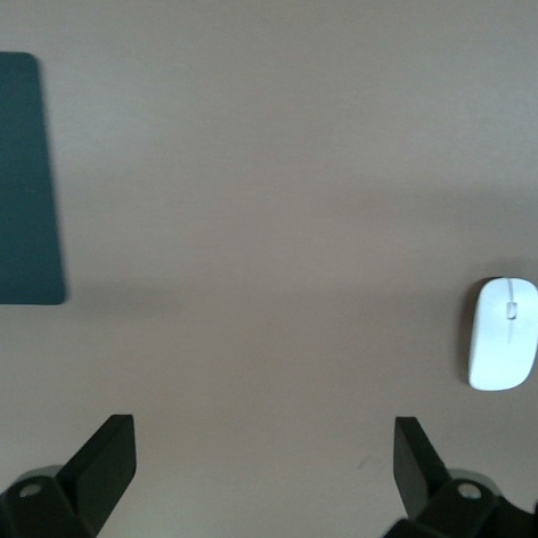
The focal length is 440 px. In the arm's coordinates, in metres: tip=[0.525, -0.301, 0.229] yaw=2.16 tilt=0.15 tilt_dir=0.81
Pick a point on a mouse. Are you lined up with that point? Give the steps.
Mouse: at (505, 333)
Going straight down, the gripper lands at: (271, 281)
Gap right in the picture: about 0.209 m
Gap up in the picture: about -0.051 m
Picture right, in the arm's axes = (cos(yaw), sin(yaw)) = (cos(2.16), sin(2.16)) = (-0.556, 0.831)
Picture up, in the arm's axes = (-sin(yaw), cos(yaw)) = (-0.831, -0.556)
Move = gap right * picture right + gap up * picture up = 0.209 * (-0.556, 0.831) + (-0.051) * (-0.831, -0.556) = (-0.074, 0.202) m
New position = tip + move = (0.525, -0.301) + (-0.074, 0.202) = (0.451, -0.099) m
Length of the move = sqrt((-0.074)^2 + 0.202^2) = 0.215 m
Lined up (within 0.02 m)? 0.215 >= 0.02, so no
